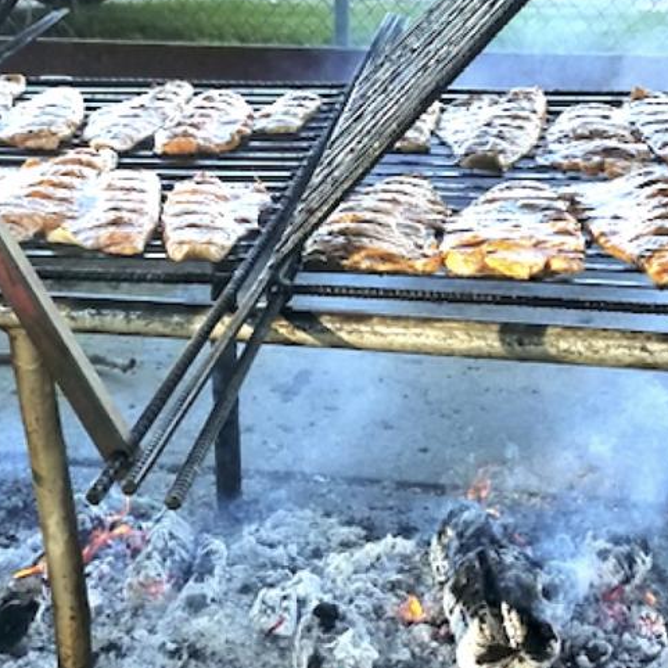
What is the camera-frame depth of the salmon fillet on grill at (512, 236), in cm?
356.1
